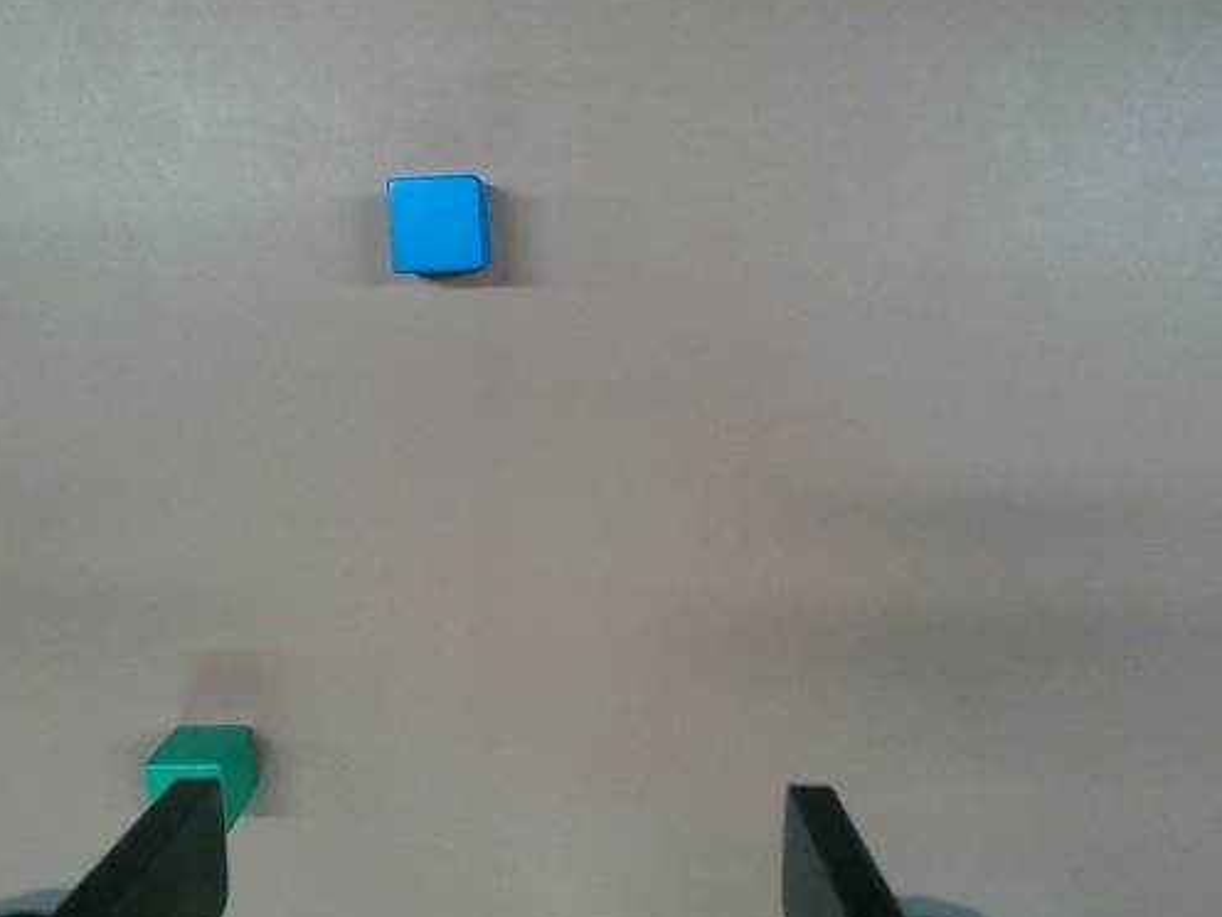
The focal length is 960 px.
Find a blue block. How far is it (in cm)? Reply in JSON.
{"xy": [437, 210], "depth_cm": 50.6}
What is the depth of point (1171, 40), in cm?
52.8
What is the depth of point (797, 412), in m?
0.573
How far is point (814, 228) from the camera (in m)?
0.551
